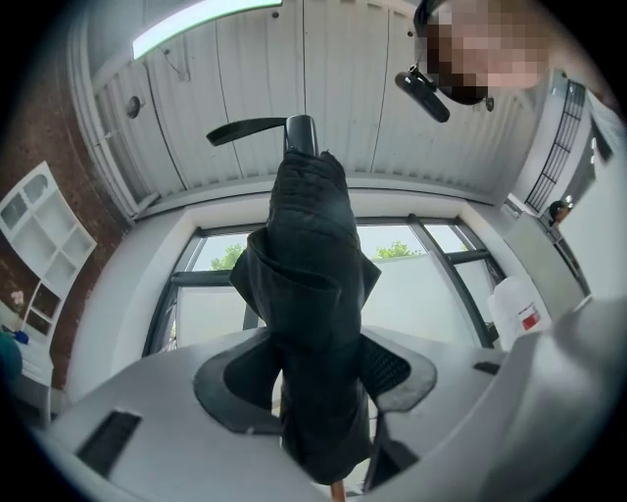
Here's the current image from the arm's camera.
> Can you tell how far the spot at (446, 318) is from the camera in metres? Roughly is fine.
About 0.8 metres
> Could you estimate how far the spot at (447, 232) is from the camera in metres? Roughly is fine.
About 1.5 metres
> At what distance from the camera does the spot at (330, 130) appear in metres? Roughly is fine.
About 1.1 metres
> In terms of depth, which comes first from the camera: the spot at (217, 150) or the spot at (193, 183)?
The spot at (217, 150)
